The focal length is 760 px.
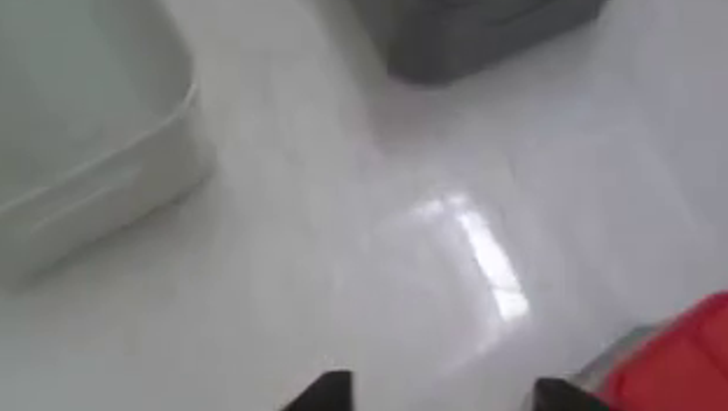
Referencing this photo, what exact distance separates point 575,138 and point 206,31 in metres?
0.189

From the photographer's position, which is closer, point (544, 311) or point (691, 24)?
point (544, 311)

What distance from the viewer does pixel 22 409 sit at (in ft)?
1.080

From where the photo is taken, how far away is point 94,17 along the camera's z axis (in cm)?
38.5

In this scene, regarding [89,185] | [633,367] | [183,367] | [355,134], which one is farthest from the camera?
[355,134]

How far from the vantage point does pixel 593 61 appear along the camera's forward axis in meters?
0.384

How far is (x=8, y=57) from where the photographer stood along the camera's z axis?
378 millimetres

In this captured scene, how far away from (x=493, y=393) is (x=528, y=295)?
48 mm

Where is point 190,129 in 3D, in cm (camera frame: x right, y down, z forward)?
(-6.9, -3.0, 31.0)

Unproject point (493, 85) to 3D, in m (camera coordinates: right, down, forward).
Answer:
(0.064, -0.058, 0.380)

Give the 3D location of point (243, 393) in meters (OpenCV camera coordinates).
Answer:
(-0.053, 0.084, 0.333)

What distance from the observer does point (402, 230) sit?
14.04 inches

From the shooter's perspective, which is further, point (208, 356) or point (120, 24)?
point (120, 24)

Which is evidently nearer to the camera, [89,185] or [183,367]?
[89,185]

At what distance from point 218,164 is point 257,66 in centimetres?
5.4

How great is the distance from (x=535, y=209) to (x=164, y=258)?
175 mm

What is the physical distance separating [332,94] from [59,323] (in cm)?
16.6

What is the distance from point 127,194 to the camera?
33.0 centimetres

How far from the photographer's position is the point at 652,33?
1.279ft

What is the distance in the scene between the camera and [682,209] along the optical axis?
14.25 inches

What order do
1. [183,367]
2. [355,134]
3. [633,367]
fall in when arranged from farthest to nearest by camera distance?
1. [355,134]
2. [183,367]
3. [633,367]

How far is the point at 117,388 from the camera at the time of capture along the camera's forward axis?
0.333 m

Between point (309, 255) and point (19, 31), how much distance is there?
182mm
